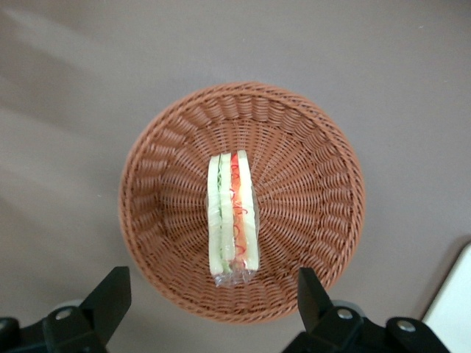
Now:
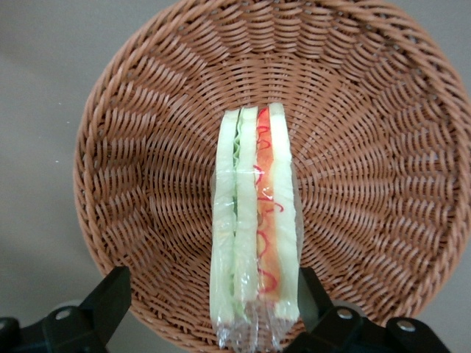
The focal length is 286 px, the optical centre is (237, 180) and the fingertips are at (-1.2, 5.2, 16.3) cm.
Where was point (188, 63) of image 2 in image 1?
[186, 129]
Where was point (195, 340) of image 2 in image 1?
[201, 307]
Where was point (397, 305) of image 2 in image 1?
[327, 271]
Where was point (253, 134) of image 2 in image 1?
[229, 170]
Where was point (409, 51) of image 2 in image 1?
[312, 119]
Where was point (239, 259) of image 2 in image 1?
[224, 238]
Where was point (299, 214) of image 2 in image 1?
[257, 214]
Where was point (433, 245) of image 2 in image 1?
[345, 230]
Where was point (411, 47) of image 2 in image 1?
[313, 117]
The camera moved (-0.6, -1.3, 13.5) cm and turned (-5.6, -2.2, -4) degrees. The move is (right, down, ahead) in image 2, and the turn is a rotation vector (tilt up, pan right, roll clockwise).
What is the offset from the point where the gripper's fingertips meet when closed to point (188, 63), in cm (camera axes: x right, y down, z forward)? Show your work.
Same point in image 1: (186, 129)
Lens distortion: small
With the camera's turn undone = (186, 129) rotated by (5.6, 2.2, 4) degrees = (201, 97)
Disparity in y = 97 - 63 = 34 px
Pixels from centre = 97 - 180 = -83 px
Depth = (focal length * move down - pixels from centre * move ahead) / disparity = (286 * (-1.3) - (-83) * 13.5) / 34 = (-371.8 - (-1120.5)) / 34 = 748.7 / 34 = 22.0 cm
Right of the camera = (x - centre x) * depth / focal length = (188 - 237) * 22.0 / 286 = -3.8 cm
Down from the camera = (y - centre y) * depth / focal length = (63 - 180) * 22.0 / 286 = -9.0 cm
Offset = (right, down, depth) - fingertips = (-3.8, -9.0, 22.0) - (-1.2, 5.2, 16.3) = (-2.6, -14.2, 5.7) cm
Between the fingers? no
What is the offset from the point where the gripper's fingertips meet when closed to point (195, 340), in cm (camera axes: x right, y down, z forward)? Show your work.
Same point in image 1: (201, 307)
Lens distortion: small
With the camera's turn undone = (201, 307) rotated by (5.6, 2.2, 4) degrees = (206, 272)
Disparity in y = 272 - 340 = -68 px
Pixels from centre = 272 - 180 = 92 px
Depth = (focal length * move down - pixels from centre * move ahead) / disparity = (286 * (-1.3) - 92 * 13.5) / (-68) = (-371.8 - 1242) / (-68) = -1613.8 / (-68) = 23.7 cm
Right of the camera = (x - centre x) * depth / focal length = (195 - 237) * 23.7 / 286 = -3.5 cm
Down from the camera = (y - centre y) * depth / focal length = (340 - 180) * 23.7 / 286 = 13.3 cm
Offset = (right, down, depth) - fingertips = (-3.5, 13.3, 23.7) - (-1.2, 5.2, 16.3) = (-2.3, 8.1, 7.4) cm
Between the fingers? no
